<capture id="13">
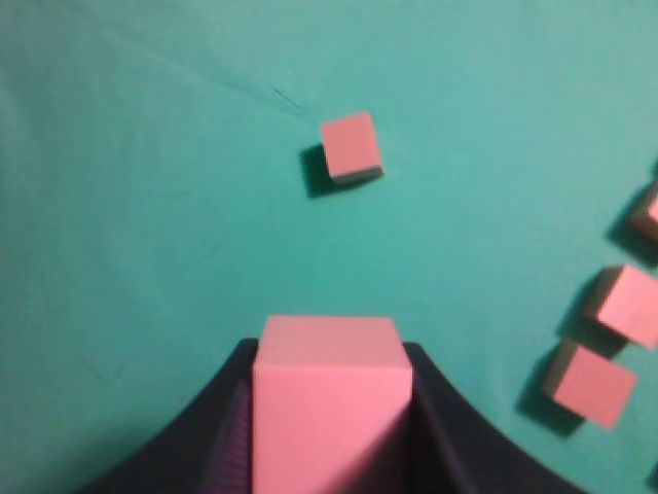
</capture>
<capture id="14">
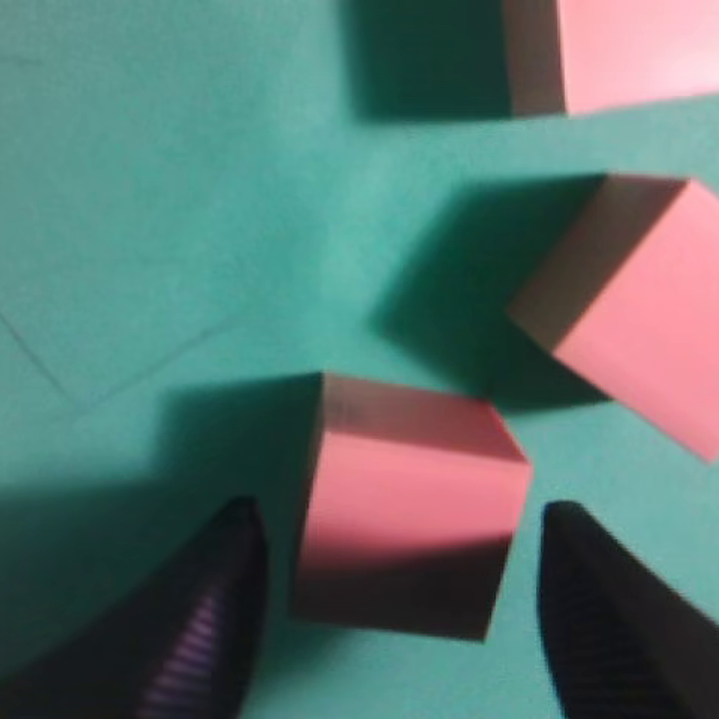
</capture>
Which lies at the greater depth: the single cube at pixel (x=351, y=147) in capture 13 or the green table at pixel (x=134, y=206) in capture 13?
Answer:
green table
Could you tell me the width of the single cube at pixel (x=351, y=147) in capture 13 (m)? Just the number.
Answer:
0.030
